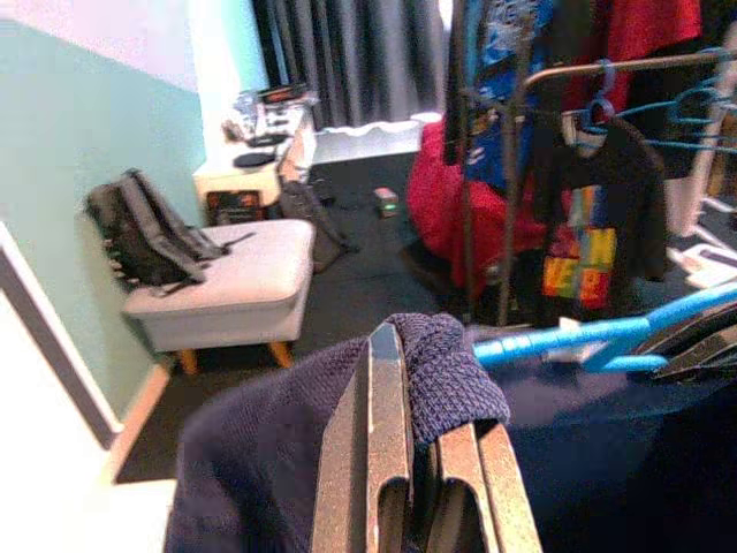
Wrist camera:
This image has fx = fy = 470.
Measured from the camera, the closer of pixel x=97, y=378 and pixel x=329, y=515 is pixel x=329, y=515.
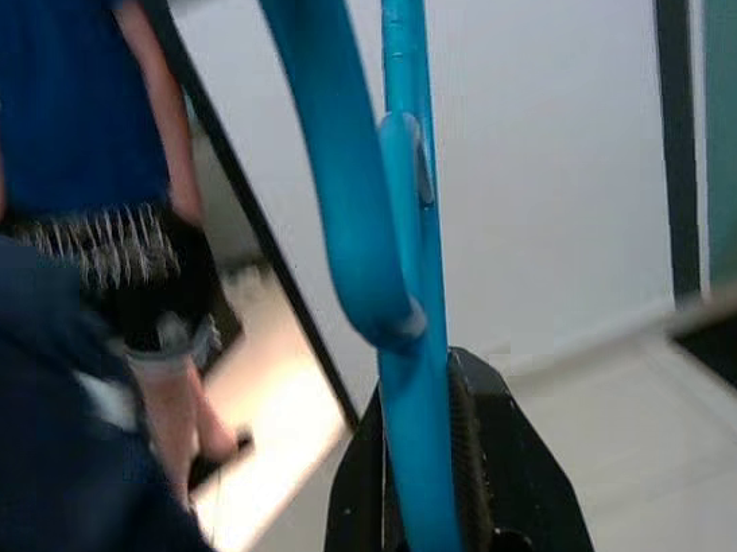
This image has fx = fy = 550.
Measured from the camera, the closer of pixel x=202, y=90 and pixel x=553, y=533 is pixel x=553, y=533.
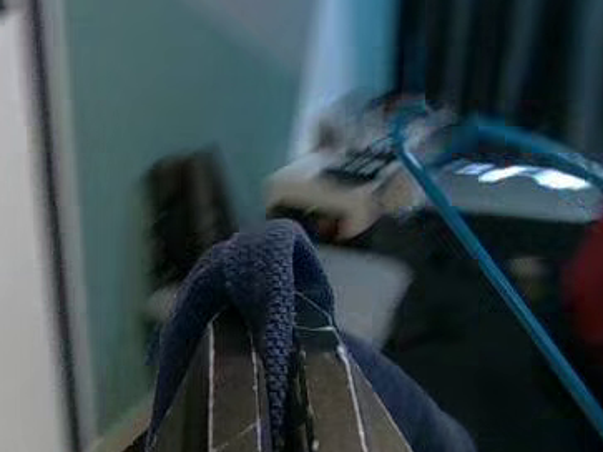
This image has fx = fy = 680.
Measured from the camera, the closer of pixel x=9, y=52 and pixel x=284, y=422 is pixel x=284, y=422.
